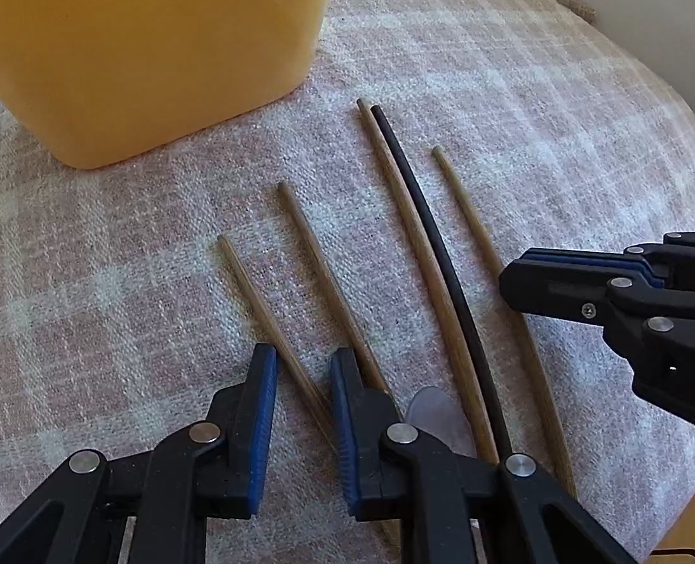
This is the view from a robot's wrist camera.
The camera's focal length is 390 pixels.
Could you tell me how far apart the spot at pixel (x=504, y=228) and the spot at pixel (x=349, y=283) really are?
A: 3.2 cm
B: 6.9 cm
B
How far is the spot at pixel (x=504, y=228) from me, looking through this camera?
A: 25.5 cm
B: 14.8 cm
B
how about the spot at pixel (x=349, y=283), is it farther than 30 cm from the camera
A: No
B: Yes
A
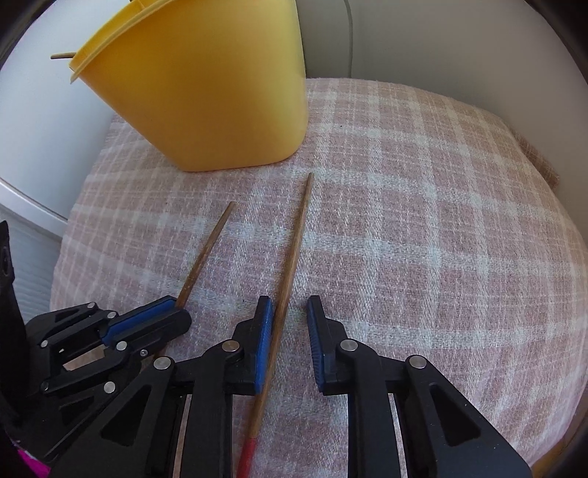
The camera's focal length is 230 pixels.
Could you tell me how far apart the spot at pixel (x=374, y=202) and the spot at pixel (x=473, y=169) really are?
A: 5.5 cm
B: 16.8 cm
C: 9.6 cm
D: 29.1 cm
C
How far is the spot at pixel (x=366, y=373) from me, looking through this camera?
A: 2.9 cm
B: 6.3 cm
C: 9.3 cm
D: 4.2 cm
B
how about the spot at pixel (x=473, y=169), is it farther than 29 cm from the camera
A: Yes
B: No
B
